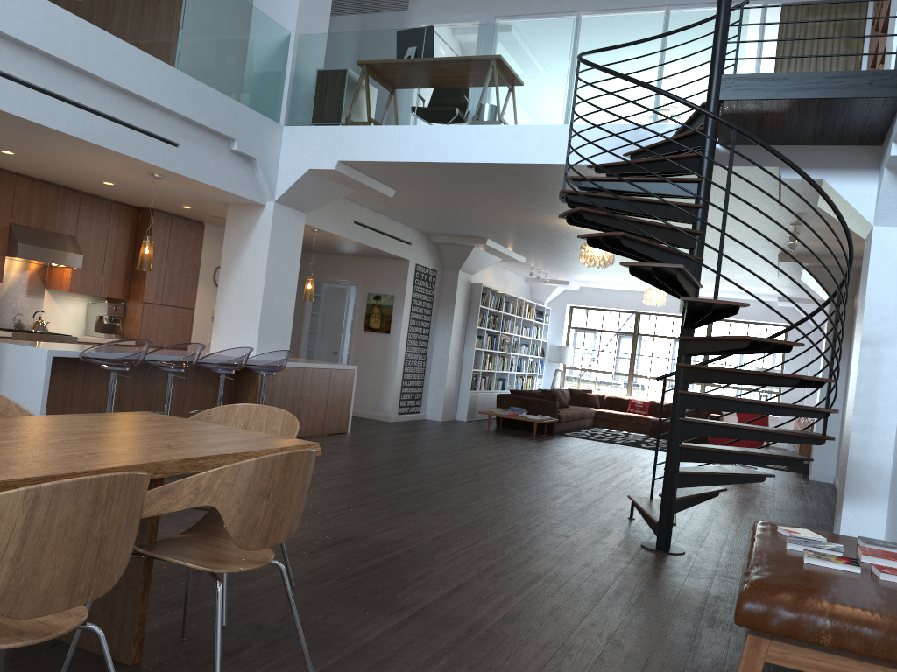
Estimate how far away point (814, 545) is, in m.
3.712
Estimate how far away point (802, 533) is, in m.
4.030
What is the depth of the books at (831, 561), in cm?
346.6
